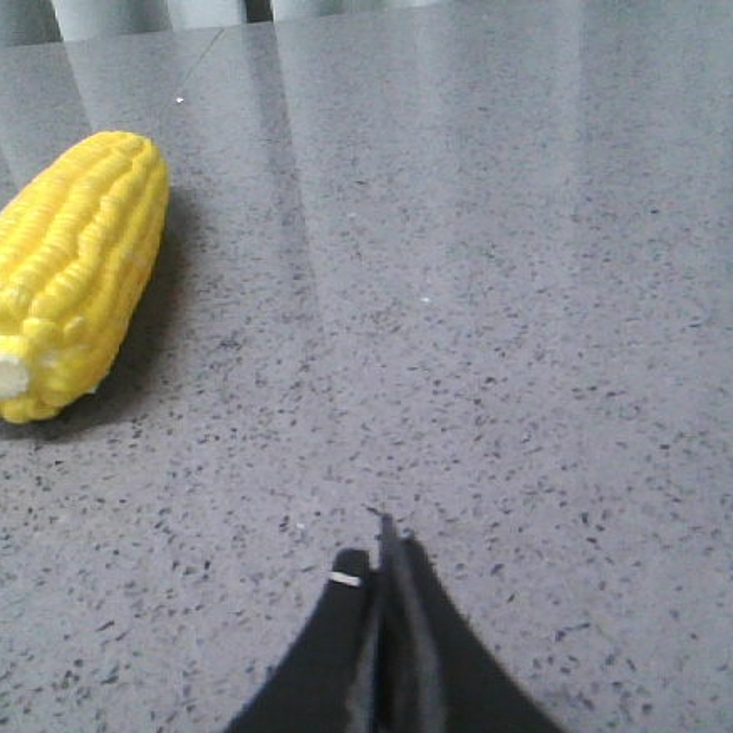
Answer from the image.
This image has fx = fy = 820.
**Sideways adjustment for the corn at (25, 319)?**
Roughly 0.092 m left for the corn at (25, 319).

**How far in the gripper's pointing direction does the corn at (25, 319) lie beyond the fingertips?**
I'd say 0.108 m.

